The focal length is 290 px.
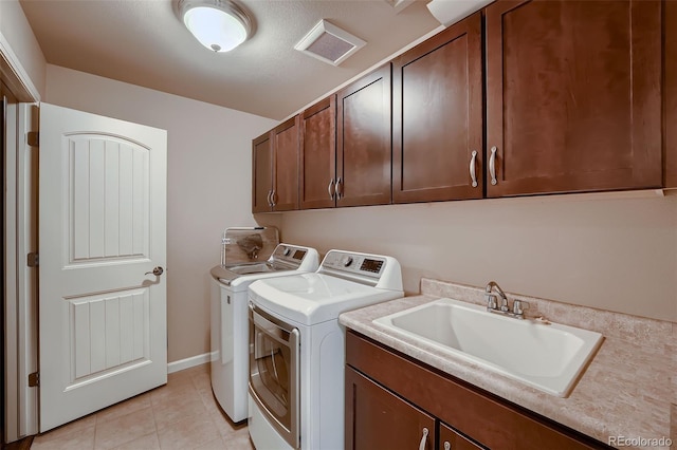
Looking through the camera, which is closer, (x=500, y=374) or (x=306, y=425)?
(x=500, y=374)

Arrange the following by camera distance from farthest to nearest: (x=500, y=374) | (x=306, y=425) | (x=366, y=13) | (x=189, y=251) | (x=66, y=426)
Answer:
(x=189, y=251) → (x=66, y=426) → (x=366, y=13) → (x=306, y=425) → (x=500, y=374)

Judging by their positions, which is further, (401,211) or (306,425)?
(401,211)

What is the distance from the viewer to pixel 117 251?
82.4 inches

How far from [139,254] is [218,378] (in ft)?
3.64

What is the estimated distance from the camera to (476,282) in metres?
1.48

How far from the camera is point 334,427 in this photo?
1.31 m

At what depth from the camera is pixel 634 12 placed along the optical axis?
797 mm

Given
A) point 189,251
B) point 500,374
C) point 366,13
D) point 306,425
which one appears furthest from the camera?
point 189,251

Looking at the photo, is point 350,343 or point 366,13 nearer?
point 350,343

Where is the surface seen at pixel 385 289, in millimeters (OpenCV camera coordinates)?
(265, 366, 1614)

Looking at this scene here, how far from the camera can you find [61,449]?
1.67 meters

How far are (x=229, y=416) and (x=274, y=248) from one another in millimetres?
1509

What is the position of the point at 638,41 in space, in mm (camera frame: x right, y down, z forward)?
(825, -505, 790)

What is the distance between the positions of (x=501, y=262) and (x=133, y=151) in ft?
8.43

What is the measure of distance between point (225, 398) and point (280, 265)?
1040 mm

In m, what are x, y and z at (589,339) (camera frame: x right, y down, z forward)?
(0.90, 0.41, 1.02)

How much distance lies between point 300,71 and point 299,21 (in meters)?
0.54

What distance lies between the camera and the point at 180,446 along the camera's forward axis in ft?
5.59

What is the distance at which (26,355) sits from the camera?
69.5 inches

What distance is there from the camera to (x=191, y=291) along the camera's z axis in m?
2.65

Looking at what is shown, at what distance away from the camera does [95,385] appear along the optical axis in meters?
1.99

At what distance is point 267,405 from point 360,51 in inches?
87.0
